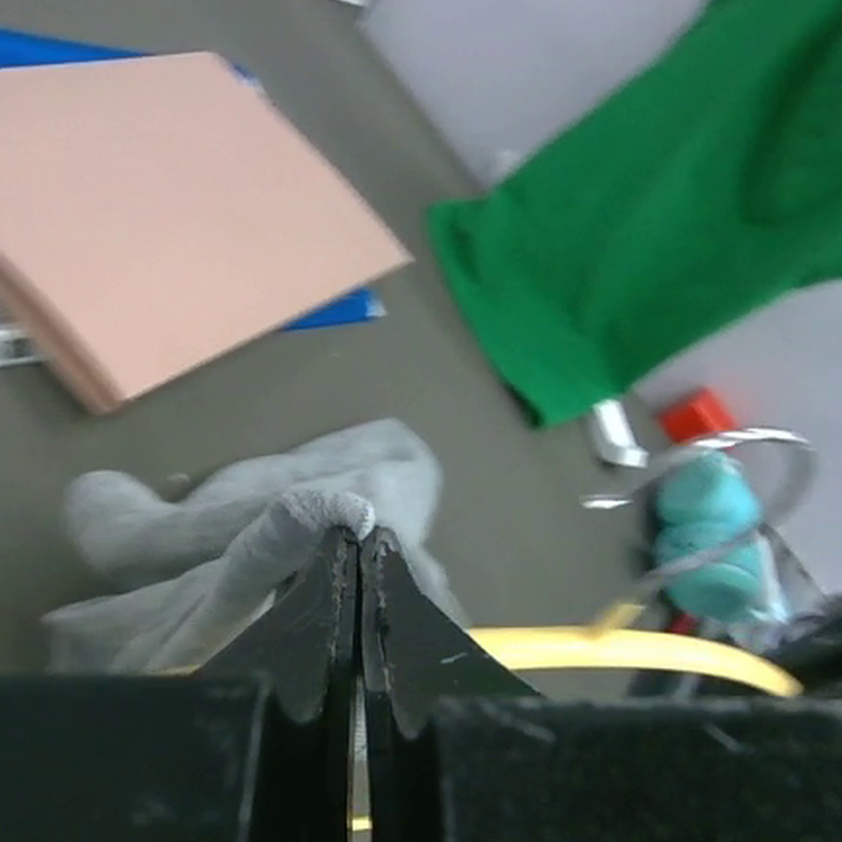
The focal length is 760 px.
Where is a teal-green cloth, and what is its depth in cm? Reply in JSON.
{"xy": [759, 168], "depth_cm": 55.2}
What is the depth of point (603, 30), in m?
0.731
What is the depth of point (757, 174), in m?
0.555
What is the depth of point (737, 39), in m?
0.522
